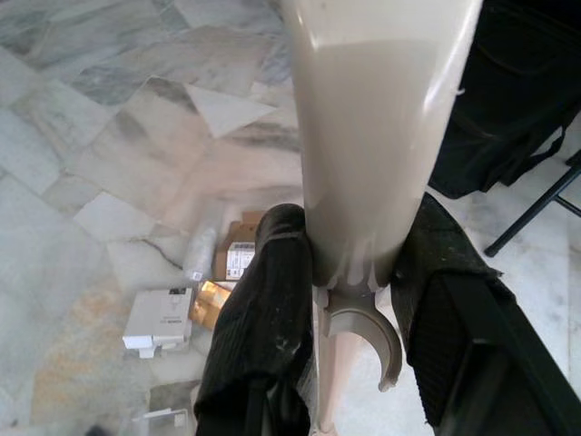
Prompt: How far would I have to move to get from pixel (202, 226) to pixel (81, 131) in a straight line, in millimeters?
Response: Best guess: 486 mm.

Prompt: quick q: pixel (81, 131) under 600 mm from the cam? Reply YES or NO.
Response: NO

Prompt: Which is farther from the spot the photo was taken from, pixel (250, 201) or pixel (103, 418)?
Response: It would be pixel (250, 201).

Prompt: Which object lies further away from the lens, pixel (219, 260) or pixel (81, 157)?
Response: Pixel (81, 157) is more distant.

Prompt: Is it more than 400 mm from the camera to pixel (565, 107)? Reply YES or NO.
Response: YES

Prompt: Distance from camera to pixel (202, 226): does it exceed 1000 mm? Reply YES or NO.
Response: NO

